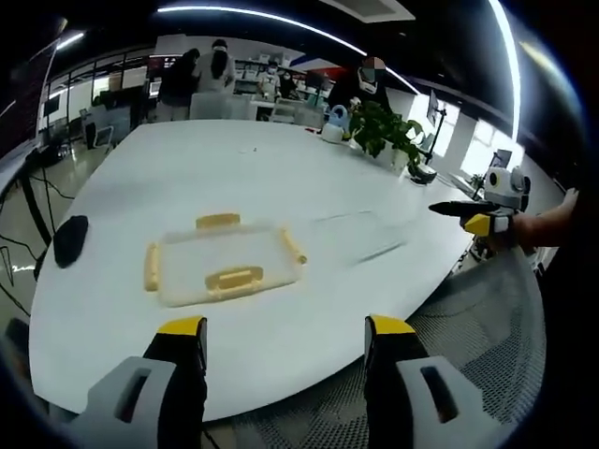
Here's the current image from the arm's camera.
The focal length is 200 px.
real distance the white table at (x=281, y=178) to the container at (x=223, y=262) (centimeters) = 28.4
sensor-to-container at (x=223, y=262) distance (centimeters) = 23.1
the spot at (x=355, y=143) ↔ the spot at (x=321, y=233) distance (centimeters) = 86.5
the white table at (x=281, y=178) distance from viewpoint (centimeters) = 46.0
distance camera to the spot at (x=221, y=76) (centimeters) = 181.2
